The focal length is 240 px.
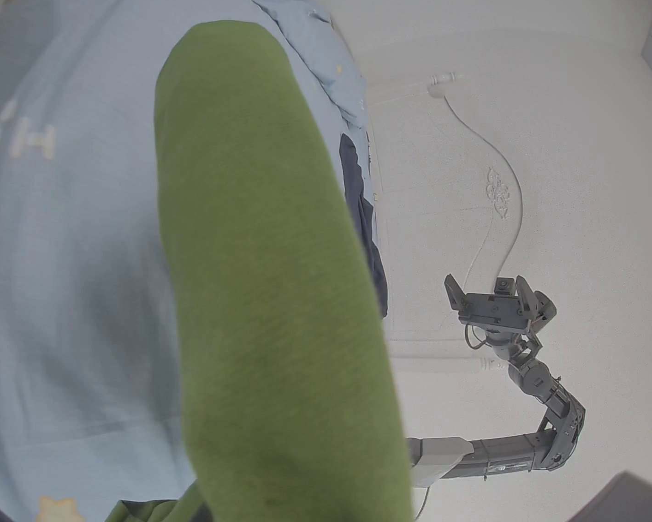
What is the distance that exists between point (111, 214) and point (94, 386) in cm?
11.8

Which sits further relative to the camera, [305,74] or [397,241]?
[397,241]

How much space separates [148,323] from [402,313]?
98.5 cm

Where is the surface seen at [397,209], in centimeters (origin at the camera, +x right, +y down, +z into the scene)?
(32.4, -23.6, 108.1)

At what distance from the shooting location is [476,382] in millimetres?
820

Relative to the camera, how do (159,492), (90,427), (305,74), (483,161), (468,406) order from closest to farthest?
(90,427) < (159,492) < (305,74) < (468,406) < (483,161)

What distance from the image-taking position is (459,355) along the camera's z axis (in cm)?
87.1

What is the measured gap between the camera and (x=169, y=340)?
0.519 feet

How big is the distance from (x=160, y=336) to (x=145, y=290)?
3.8 centimetres

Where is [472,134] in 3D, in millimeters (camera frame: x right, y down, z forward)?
(692, -599, 988)

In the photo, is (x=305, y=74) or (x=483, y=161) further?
(x=483, y=161)

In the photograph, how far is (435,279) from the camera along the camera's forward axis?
3.176ft

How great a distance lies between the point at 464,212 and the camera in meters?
0.960

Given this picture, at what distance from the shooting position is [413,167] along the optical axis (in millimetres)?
1078

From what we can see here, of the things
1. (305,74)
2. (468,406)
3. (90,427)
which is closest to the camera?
(90,427)

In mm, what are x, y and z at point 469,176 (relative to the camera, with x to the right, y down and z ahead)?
(633, -382, 971)

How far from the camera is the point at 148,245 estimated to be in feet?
0.505

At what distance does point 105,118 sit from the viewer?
121mm

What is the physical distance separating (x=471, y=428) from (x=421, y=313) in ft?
1.792

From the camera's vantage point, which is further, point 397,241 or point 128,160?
point 397,241

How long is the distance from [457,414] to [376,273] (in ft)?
2.336

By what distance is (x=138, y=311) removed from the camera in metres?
0.139

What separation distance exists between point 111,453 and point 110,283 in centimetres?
12.2
